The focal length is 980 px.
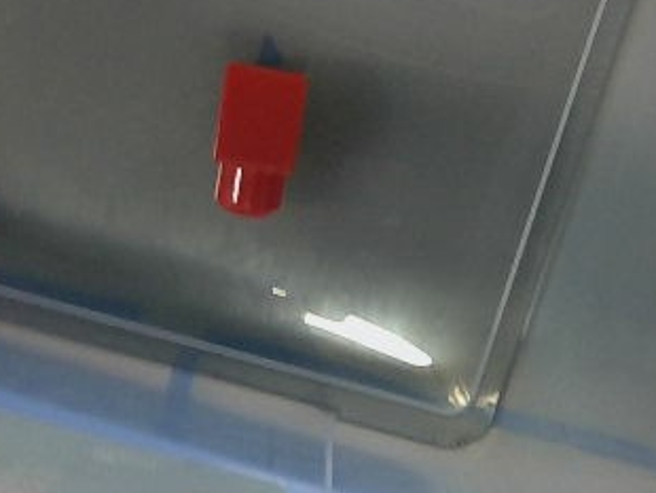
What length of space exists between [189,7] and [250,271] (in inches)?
4.39

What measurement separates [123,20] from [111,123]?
0.138 feet

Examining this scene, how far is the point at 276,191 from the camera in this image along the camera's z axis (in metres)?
0.379

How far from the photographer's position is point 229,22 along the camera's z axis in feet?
1.293

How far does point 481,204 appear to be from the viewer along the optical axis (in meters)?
0.414

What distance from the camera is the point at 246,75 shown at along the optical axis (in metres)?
0.358

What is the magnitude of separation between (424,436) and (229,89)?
17.9cm

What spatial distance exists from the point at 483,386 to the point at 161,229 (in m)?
0.155

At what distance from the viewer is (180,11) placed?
0.392m

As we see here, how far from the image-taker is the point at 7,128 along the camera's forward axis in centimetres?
39.8

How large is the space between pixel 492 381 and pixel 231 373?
0.114 meters

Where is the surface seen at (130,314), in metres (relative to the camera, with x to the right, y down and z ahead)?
(-0.083, 0.028, 0.415)

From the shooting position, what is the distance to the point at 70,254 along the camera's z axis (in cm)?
40.9

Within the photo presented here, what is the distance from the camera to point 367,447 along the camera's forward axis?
420mm

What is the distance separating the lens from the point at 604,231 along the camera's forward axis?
0.410 m

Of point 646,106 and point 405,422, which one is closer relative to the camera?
point 646,106

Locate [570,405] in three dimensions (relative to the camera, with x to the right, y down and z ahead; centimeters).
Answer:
(10.2, 6.7, 41.1)

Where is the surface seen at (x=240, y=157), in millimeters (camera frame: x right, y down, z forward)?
(-32, -33, 363)

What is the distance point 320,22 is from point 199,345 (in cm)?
14.5
